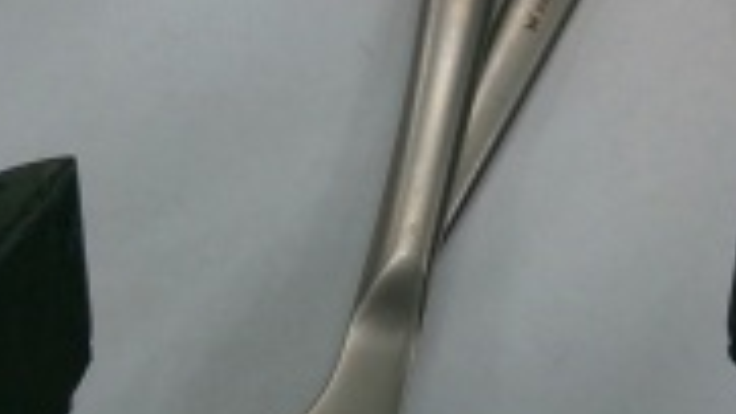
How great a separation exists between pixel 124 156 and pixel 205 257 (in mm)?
23

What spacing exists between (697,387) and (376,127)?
7.4 cm

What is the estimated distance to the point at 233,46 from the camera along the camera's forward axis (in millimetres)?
160

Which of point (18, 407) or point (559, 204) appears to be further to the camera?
point (559, 204)

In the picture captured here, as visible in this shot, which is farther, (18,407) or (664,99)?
(664,99)

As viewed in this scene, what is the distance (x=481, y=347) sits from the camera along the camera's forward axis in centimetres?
15.8

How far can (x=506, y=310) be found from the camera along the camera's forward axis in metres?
0.159

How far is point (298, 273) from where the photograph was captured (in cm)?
15.7

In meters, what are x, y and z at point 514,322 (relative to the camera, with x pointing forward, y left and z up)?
(0.159, -0.026, -0.020)

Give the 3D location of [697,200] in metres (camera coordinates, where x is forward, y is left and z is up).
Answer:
(0.165, -0.061, 0.001)

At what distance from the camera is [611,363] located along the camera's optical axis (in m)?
0.160

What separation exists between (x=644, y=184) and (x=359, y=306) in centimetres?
5.9

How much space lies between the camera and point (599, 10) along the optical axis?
0.550 feet

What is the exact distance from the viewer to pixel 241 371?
154mm

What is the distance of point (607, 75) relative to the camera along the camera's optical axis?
166mm

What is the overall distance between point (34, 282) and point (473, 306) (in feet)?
0.303

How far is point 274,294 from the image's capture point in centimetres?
15.6

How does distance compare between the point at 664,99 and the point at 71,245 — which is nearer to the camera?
the point at 71,245

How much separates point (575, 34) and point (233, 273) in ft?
0.255

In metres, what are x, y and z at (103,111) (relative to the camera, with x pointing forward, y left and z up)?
(0.157, 0.048, 0.017)
